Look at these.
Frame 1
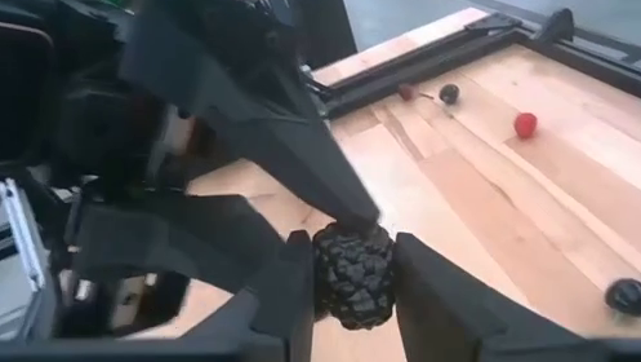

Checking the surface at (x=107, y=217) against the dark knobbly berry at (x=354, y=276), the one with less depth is the dark knobbly berry at (x=354, y=276).
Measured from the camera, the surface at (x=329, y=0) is 239.8 cm away.
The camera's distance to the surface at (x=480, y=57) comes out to 61.6 cm.
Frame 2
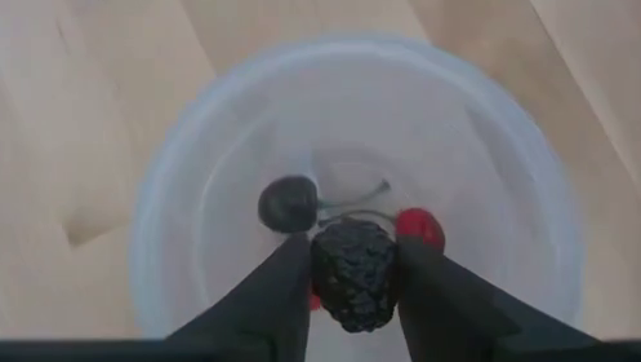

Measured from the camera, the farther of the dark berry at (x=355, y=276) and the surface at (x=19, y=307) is the surface at (x=19, y=307).
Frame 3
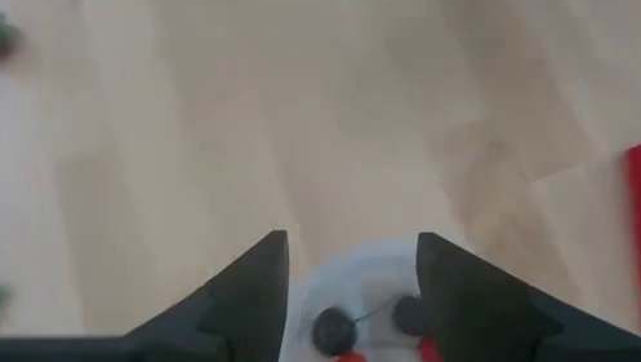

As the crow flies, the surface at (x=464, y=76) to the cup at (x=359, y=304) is 16.0 cm.
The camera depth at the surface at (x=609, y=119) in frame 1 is 43.6 cm.
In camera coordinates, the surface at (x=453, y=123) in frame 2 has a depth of 18.0 cm.
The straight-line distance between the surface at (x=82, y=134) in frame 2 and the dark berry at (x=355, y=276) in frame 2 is 16.0 cm.
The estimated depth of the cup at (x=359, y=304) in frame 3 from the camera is 24.3 cm.
